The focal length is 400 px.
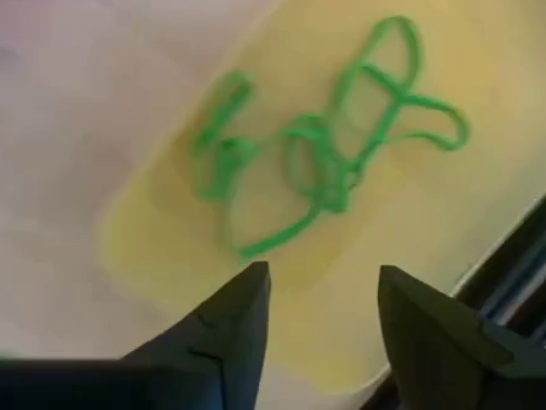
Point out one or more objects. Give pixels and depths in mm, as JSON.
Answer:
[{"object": "yellow basket", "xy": [534, 147], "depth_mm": 227}]

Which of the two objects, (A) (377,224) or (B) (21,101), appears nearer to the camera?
(B) (21,101)

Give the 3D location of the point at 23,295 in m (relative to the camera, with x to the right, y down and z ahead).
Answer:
(-0.115, 0.042, 0.188)

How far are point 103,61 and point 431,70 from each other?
6.00 inches

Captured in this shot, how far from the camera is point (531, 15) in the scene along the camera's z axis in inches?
7.89

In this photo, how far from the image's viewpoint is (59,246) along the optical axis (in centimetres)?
18.5

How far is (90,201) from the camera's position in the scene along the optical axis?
182 millimetres

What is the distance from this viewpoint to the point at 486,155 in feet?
0.726

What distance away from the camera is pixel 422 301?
80 mm

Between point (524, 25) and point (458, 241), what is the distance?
122mm

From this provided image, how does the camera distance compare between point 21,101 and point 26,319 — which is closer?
point 21,101

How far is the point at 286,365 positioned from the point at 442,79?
0.596 feet

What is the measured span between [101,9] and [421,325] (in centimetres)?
16.3

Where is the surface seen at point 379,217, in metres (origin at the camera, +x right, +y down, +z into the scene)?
(0.059, 0.007, 0.218)

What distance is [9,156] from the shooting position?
16.9 cm

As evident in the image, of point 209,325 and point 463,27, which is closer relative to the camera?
point 209,325

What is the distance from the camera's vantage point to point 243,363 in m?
0.071

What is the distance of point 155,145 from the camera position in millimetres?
181
